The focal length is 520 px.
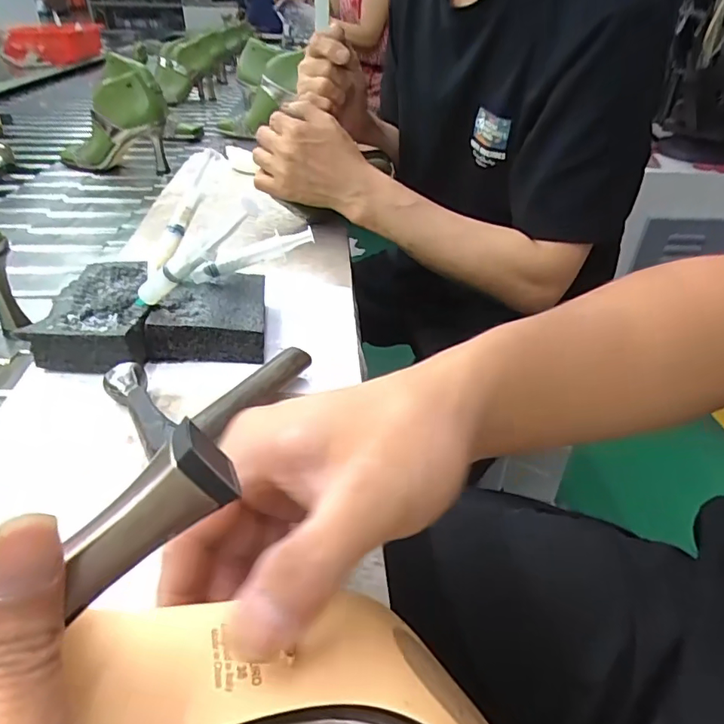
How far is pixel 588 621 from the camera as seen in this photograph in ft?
1.148

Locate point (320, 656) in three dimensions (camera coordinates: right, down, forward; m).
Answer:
(-0.013, 0.095, 0.168)

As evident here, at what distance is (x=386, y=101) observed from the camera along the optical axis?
77.9 cm

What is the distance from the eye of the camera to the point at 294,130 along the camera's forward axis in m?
0.554

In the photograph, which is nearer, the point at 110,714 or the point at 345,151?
the point at 110,714

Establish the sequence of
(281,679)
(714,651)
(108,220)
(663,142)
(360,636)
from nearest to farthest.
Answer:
1. (281,679)
2. (360,636)
3. (714,651)
4. (108,220)
5. (663,142)

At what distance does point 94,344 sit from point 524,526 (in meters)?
0.354

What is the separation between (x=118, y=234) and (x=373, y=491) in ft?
2.287

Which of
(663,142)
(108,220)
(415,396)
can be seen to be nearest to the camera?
(415,396)

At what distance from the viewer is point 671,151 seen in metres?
1.302

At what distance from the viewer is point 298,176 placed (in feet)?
1.826

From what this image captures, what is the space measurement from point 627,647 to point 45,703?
34.4 centimetres

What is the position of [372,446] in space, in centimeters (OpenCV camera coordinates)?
(0.4, 3.0, 18.3)

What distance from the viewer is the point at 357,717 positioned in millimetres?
154

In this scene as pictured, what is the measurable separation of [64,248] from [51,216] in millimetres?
133

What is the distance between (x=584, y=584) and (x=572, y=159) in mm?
426

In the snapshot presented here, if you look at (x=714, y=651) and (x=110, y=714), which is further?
(x=714, y=651)

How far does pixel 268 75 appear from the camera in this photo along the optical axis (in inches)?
37.47

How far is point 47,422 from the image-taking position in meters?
0.377

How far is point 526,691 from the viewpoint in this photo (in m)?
0.337

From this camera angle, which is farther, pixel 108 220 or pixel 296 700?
pixel 108 220

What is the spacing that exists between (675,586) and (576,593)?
6.5 centimetres

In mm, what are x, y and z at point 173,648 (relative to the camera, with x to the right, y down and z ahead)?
(-58, 88, 160)
